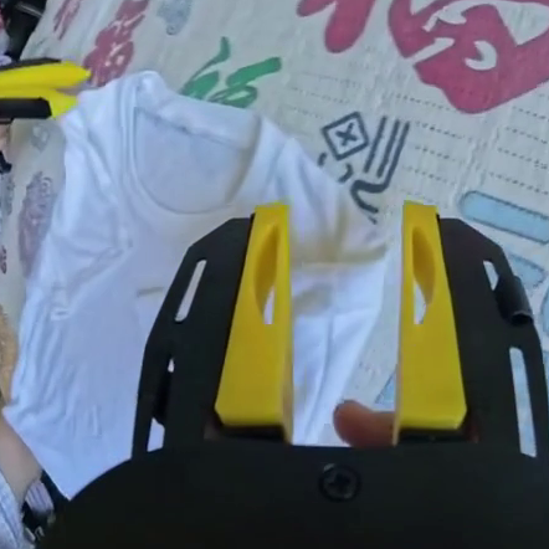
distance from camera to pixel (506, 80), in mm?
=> 131
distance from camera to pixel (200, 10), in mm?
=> 245
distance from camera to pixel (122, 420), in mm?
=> 316
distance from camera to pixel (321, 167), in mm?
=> 189
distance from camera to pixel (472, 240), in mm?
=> 87
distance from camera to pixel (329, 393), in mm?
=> 198
